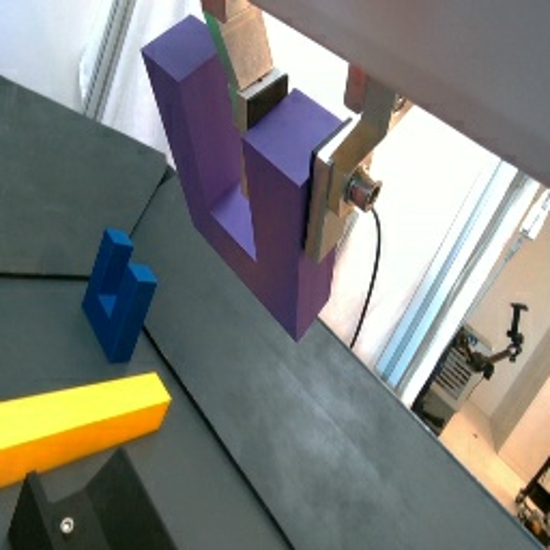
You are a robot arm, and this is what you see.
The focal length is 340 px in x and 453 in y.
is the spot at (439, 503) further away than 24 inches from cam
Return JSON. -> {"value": false}
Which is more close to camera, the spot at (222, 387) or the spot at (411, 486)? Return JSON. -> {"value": "spot at (411, 486)"}
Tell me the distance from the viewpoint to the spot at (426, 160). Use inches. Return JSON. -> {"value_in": 21.3}
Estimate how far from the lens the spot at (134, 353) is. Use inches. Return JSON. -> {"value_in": 19.0}
